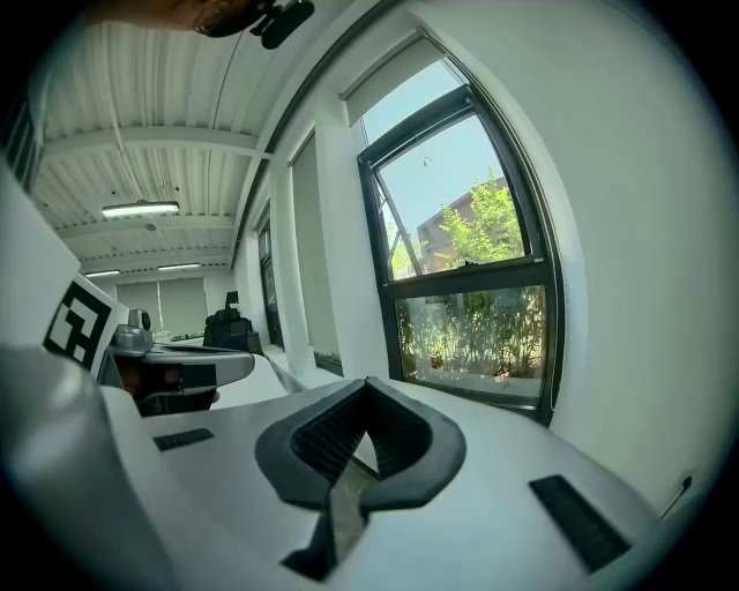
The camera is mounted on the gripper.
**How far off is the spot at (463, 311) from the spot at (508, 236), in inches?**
15.1 in

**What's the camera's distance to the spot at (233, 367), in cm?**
11.5 cm

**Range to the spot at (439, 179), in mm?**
759 mm

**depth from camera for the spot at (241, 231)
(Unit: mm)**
2941 mm

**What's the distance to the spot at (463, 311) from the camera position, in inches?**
30.0 in

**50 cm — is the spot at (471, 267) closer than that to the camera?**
Nope

